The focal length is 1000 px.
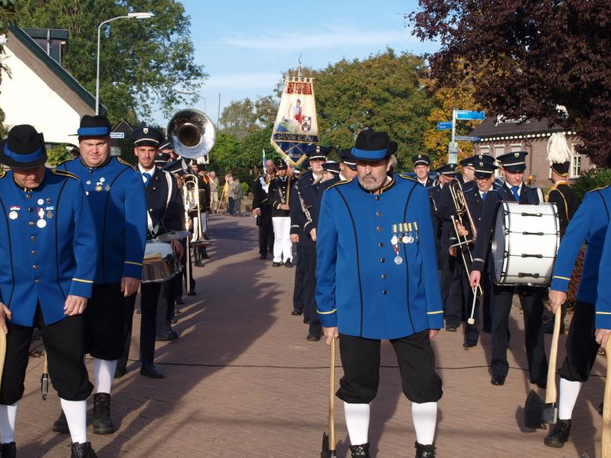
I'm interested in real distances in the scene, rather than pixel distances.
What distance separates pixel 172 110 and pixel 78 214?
206 feet

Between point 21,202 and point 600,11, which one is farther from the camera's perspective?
point 600,11

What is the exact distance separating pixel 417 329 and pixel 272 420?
208 centimetres

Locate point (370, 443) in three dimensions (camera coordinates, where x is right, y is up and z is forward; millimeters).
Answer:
(451, -1475, 6850)

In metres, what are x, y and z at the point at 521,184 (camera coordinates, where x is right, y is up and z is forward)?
(1.97, 0.41, 9.07)

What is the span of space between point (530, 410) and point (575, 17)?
1479cm

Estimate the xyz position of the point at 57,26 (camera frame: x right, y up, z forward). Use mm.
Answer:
(-14941, 12217, 60349)

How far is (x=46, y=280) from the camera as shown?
5.97 meters

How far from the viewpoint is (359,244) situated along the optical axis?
580 centimetres

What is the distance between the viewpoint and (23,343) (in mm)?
5998

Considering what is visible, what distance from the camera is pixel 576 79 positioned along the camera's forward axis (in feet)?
67.3

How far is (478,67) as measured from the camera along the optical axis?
2364 centimetres

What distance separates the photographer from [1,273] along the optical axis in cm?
599

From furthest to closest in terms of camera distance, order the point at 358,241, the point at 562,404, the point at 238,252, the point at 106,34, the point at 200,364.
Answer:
1. the point at 106,34
2. the point at 238,252
3. the point at 200,364
4. the point at 562,404
5. the point at 358,241

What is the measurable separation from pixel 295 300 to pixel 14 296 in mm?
7577

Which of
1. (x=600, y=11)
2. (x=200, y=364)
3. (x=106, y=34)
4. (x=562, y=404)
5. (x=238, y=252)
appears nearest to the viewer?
(x=562, y=404)

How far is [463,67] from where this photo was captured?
76.6 ft

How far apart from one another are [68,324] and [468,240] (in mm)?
6538

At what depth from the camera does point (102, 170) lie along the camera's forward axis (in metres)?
7.32

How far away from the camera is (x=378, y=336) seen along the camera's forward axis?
18.7ft

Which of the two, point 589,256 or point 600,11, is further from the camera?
point 600,11

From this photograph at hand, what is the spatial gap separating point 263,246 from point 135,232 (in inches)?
612

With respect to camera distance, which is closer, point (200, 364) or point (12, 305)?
point (12, 305)
